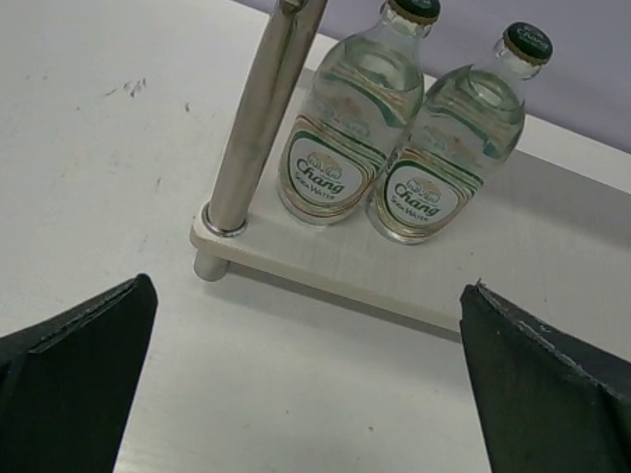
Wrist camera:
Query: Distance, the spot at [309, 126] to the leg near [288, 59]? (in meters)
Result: 0.081 m.
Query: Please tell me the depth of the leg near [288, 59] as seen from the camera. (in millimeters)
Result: 244 mm.
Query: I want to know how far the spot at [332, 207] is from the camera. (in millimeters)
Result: 361 mm.
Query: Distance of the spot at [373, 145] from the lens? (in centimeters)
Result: 31.8 cm.
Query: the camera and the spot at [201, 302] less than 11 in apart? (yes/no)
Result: No.
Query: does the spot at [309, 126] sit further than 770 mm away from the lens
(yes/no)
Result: No.
